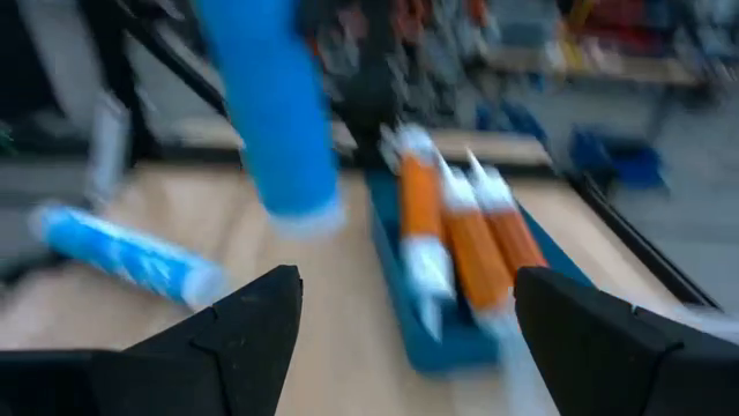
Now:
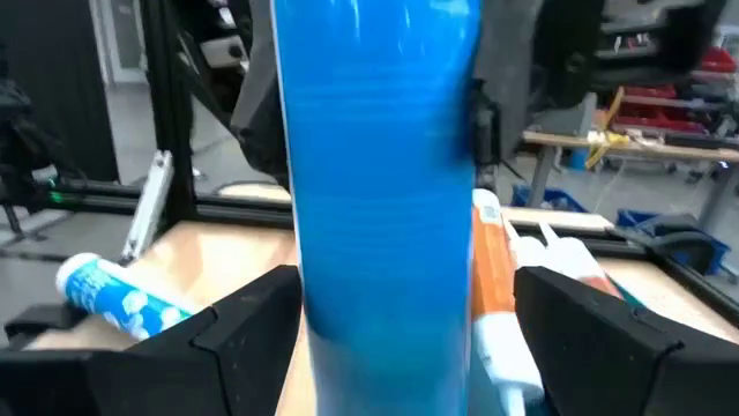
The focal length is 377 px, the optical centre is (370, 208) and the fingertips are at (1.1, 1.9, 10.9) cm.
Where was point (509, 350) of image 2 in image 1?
[427, 269]
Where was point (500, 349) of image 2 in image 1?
[421, 268]
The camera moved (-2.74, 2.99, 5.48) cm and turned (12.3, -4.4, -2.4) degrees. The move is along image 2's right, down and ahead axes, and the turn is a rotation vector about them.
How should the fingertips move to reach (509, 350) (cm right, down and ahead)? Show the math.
Match in image 1: (427, 269)
Lens distortion: small
Corrected for the turn = (427, 269) rotated by (-12.3, 4.4, 2.4) degrees = (457, 361)
Parallax in x = 457 - 509 = -52 px
Pixels from centre = 457 - 370 = 87 px
Depth = (focal length · move right - pixels from centre · move ahead) / parallax = (377 · (-2.74) - 87 · 5.48) / (-52) = (-1032.98 - 476.76) / (-52) = -1509.74 / (-52) = 29.0 cm
Right of the camera = (x - centre x) · depth / focal length = (509 - 370) · 29.0 / 377 = 10.7 cm
Down from the camera = (y - centre y) · depth / focal length = (350 - 208) · 29.0 / 377 = 10.9 cm
From the fingertips = (right, down, depth) - fingertips = (10.7, 10.9, 29.0) - (1.1, 1.9, 10.9) = (9.6, 9.0, 18.1) cm
Between the fingers? no
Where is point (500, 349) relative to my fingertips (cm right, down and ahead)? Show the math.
Match in image 1: (421, 268)
Lens distortion: small
Corrected for the turn = (421, 268) rotated by (-12.3, 4.4, 2.4) degrees = (450, 360)
Parallax in x = 450 - 500 = -50 px
Pixels from centre = 450 - 370 = 80 px
Depth = (focal length · move right - pixels from centre · move ahead) / parallax = (377 · (-2.74) - 80 · 5.48) / (-50) = (-1032.98 - 438.4) / (-50) = -1471.38 / (-50) = 29.4 cm
Right of the camera = (x - centre x) · depth / focal length = (500 - 370) · 29.4 / 377 = 10.1 cm
Down from the camera = (y - centre y) · depth / focal length = (349 - 208) · 29.4 / 377 = 11.0 cm
From the fingertips = (right, down, depth) - fingertips = (10.1, 11.0, 29.4) - (1.1, 1.9, 10.9) = (9.0, 9.1, 18.5) cm
Between the fingers? no
